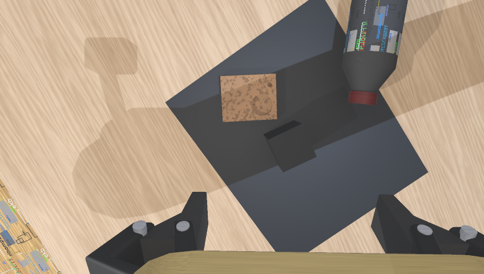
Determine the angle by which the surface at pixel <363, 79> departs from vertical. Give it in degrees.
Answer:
48
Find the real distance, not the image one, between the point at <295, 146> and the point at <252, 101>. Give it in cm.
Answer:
8
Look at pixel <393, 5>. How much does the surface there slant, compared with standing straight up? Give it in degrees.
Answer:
84
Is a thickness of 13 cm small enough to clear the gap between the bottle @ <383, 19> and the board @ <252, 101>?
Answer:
no
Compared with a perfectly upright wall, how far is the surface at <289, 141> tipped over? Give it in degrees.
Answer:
90
